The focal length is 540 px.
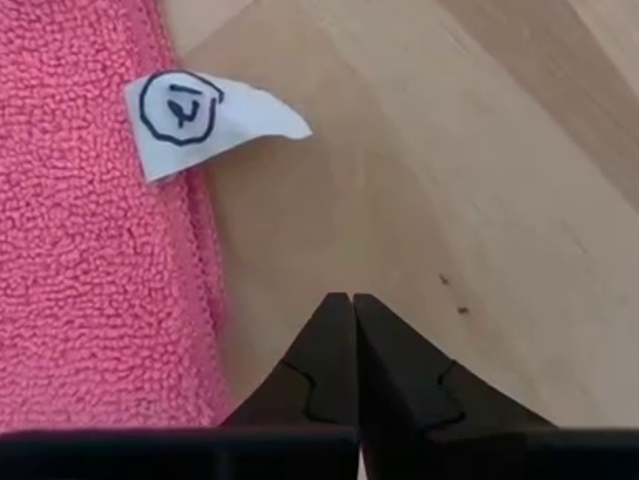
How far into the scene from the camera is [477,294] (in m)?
0.125

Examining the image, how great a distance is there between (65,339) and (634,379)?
133mm

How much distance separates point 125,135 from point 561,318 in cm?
10.8

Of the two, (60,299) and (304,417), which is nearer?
(304,417)

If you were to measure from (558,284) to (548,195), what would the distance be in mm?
21

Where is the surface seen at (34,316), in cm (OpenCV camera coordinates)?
(-6.8, 1.8, 12.7)

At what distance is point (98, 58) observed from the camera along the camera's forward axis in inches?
4.72

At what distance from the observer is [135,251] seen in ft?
0.408

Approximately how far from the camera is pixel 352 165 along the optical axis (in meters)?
0.122

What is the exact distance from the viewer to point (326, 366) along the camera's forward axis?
75mm

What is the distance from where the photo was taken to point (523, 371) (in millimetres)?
126

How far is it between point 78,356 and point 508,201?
0.106 m

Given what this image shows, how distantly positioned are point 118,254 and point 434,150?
0.076m

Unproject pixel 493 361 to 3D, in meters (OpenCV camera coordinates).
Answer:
(0.040, 0.028, 0.126)

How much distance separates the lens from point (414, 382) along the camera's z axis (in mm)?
71

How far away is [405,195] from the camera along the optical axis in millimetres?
123

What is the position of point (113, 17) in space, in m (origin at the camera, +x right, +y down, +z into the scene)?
(-0.046, -0.050, 0.119)

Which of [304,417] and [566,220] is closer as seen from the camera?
[304,417]

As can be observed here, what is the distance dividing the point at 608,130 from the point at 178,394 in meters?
0.115

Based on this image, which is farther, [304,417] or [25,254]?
[25,254]

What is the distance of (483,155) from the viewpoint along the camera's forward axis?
0.122 meters
